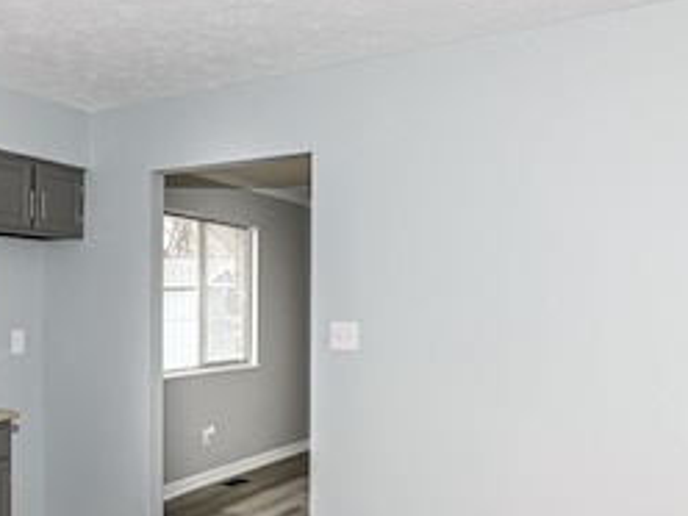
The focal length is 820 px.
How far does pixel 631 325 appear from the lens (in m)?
3.25

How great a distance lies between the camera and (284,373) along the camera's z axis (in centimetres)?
717

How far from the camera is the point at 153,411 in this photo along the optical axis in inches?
163

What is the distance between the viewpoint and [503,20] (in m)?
3.36

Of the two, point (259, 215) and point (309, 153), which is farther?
point (259, 215)

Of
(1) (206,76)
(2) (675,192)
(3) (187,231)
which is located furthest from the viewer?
(3) (187,231)

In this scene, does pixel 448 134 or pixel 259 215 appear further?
pixel 259 215

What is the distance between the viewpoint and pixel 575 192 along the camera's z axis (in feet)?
11.0

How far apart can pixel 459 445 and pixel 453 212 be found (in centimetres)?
94

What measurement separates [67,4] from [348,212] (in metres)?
1.50

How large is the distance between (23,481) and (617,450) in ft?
9.68

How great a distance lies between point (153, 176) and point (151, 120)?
286 millimetres

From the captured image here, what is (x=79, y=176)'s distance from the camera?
168 inches

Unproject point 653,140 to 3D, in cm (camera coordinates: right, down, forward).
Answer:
(103, -40, 327)

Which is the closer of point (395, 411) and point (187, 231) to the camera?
point (395, 411)

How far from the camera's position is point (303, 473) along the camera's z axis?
663 cm

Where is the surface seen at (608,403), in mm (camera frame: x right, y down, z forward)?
(911, 538, 3265)

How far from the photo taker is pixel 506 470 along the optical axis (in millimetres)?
3388

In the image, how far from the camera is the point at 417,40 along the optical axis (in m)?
3.52

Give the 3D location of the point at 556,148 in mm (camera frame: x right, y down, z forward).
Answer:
(745, -399, 3398)

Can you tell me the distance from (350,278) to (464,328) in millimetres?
530

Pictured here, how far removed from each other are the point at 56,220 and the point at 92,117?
0.64 metres

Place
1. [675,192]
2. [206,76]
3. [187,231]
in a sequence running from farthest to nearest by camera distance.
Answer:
1. [187,231]
2. [206,76]
3. [675,192]
